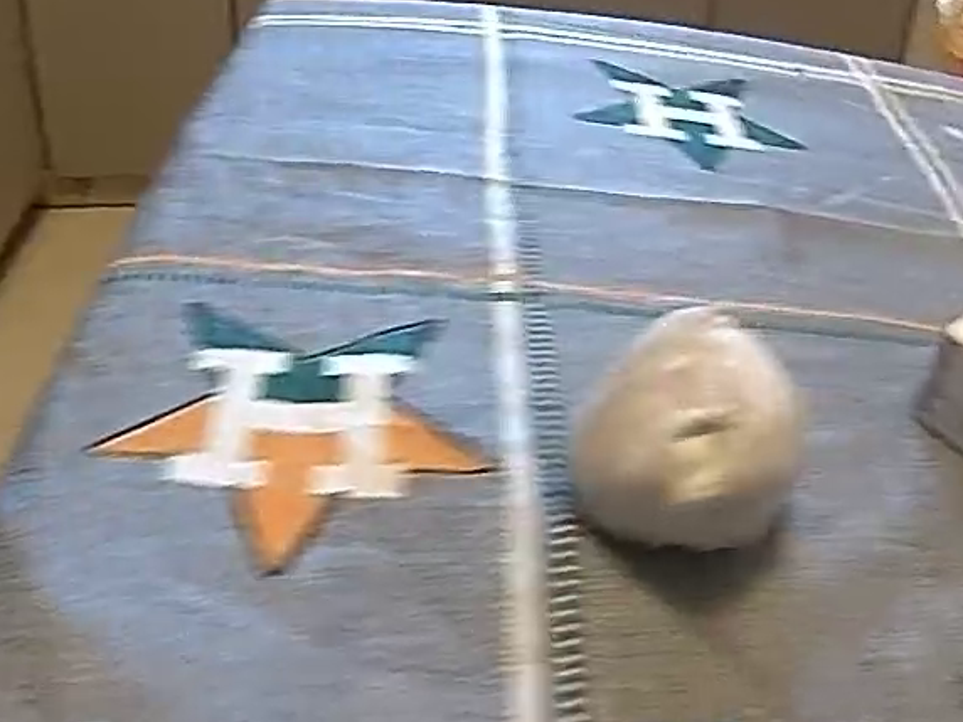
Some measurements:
Scanning the photo from its left edge to its right, does the centre come after or before the crumpled white wad?
A. after
B. before
Answer:
B
Would the crumpled white wad be cut away before the middle if you cropped the photo bit by bit from its left side?
A. yes
B. no
Answer:
B
